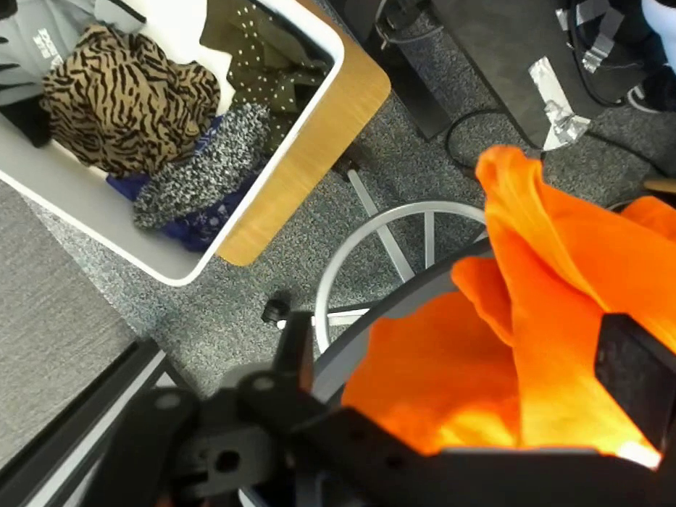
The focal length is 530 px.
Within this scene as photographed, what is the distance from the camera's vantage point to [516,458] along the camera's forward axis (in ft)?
0.31

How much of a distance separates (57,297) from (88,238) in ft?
0.59

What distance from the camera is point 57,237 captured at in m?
1.36

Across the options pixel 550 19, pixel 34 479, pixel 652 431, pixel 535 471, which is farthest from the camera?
pixel 34 479

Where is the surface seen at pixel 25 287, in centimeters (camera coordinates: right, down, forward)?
(-79.6, 8.6, 138.7)

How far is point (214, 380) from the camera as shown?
145.2 centimetres

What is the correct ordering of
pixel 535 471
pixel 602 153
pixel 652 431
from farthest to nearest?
pixel 602 153 > pixel 652 431 > pixel 535 471

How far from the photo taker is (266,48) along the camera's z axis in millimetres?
579

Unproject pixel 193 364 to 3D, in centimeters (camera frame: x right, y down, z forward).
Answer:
(-38.8, 29.9, 143.9)

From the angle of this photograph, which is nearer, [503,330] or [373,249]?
[503,330]

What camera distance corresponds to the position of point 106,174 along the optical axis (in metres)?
0.66

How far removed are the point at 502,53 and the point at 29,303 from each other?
1343 millimetres

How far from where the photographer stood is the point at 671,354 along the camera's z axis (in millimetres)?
127

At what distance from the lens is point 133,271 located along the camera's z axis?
1384 mm

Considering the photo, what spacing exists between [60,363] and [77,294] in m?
0.20

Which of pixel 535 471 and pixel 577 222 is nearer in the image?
pixel 535 471

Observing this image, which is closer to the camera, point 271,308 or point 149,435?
point 149,435

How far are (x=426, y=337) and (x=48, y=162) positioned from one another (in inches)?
20.10

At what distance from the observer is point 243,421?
0.11 m

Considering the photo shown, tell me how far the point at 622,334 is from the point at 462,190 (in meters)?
1.25

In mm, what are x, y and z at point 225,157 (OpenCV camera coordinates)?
(-117, -100, 560)

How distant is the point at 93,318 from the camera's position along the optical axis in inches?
55.34

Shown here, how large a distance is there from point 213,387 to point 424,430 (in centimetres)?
132.3
